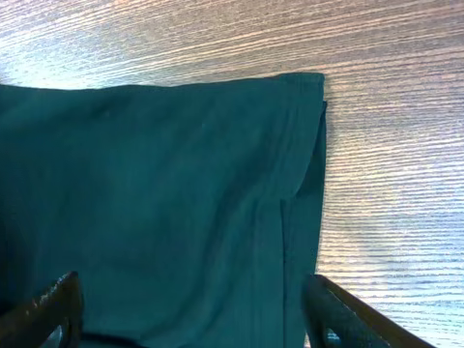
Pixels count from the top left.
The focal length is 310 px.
the cloth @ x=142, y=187 left-right relation to gripper	left
viewer distance to the cloth (centimetres)	22
